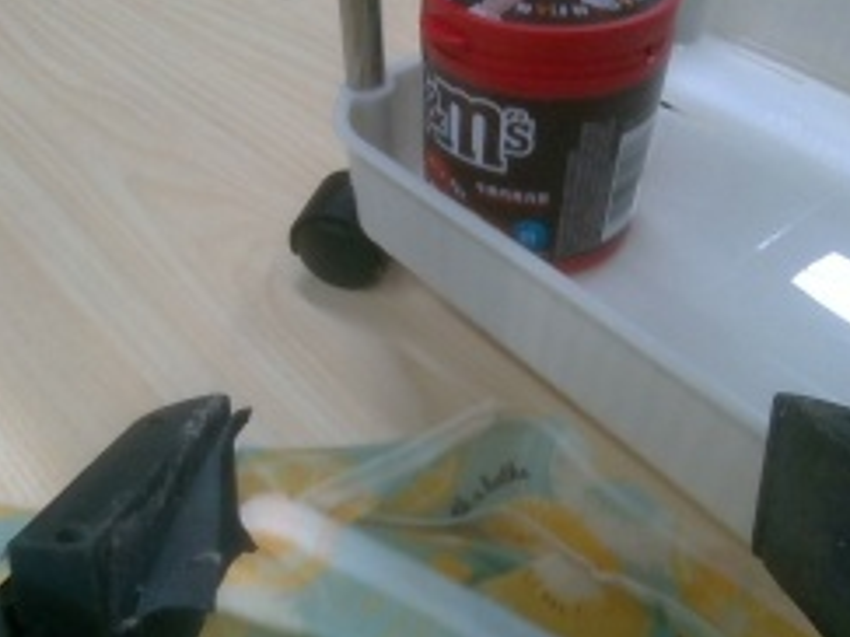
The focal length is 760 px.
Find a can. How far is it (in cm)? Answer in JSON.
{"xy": [547, 40], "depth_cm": 17.2}
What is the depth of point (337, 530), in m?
0.126
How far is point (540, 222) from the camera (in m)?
0.209
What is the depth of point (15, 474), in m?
0.231
